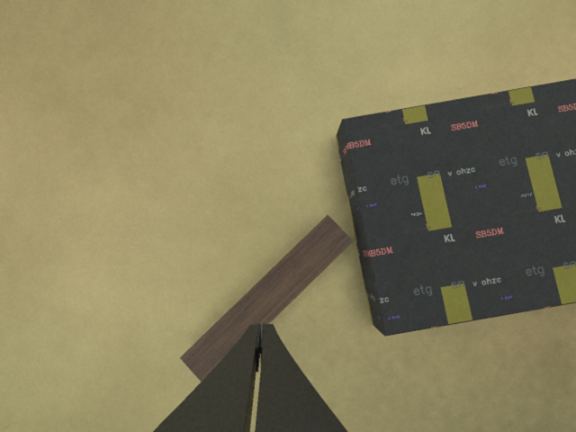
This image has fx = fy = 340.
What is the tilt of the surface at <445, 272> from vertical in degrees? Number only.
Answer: 90
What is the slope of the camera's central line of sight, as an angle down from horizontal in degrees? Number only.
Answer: 84
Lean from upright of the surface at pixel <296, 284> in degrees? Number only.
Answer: 90
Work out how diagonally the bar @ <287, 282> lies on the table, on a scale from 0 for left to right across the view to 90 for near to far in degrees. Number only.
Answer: 44
